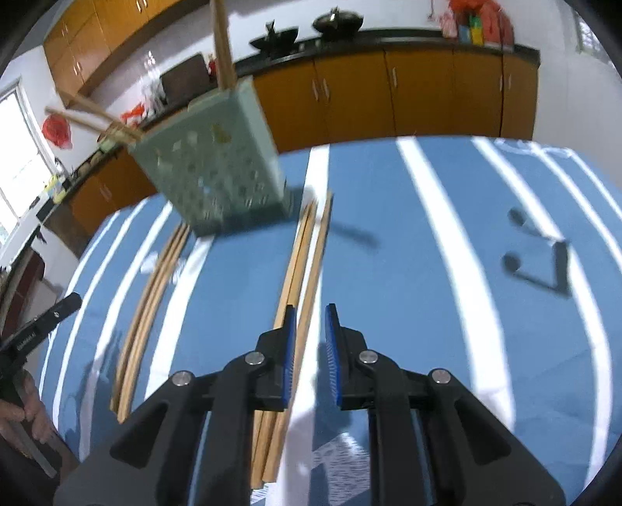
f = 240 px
Out of the spot at (346, 175) and the green holder located at (210, 164), the one further from the camera is the spot at (346, 175).
The spot at (210, 288) appears at a camera distance of 22 cm.
The direct distance between the green holder located at (210, 164) and the spot at (405, 417) works out to 23 cm.
Between the spot at (208, 362) and the spot at (201, 392), the lens is nearest to the spot at (201, 392).
From the spot at (208, 362) to the spot at (437, 370) it is 17 cm.
